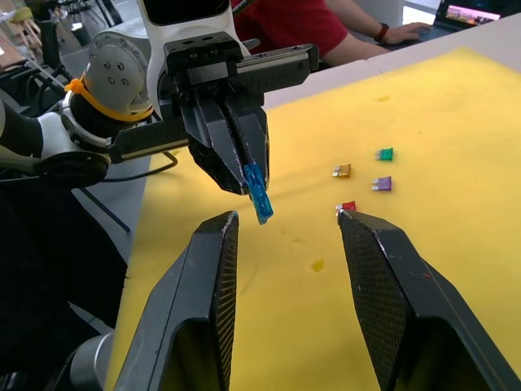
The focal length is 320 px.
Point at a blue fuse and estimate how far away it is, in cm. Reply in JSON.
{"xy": [254, 174], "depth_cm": 11.1}
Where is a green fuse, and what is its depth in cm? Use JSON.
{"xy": [384, 154], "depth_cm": 35.1}
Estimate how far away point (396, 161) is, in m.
0.341
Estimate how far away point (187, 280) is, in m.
0.066
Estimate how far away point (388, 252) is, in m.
0.070
